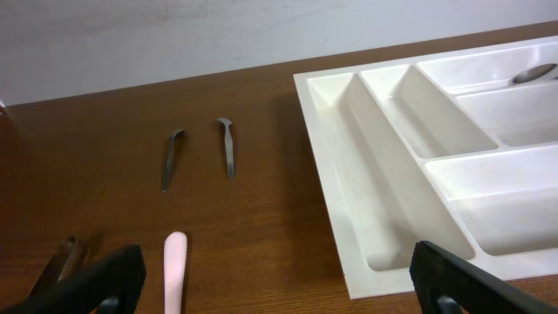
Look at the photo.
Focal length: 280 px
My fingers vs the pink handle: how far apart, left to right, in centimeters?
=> left 10.1 centimetres
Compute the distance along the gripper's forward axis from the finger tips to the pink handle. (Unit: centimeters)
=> approx. 13.8 centimetres
